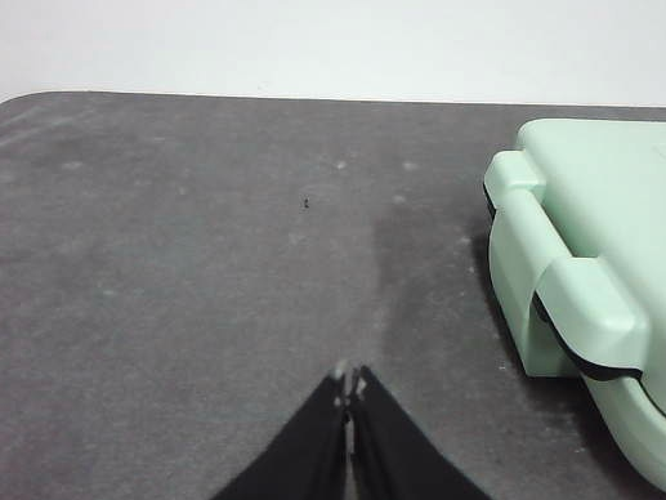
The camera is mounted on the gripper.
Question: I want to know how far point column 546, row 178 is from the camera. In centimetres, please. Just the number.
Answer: 32.7

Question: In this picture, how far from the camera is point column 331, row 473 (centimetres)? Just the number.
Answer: 9.2

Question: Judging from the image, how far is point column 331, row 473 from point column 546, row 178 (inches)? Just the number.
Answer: 10.8

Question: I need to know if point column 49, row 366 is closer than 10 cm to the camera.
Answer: no

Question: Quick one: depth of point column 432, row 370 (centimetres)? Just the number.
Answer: 30.9

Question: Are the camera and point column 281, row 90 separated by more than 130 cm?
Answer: no

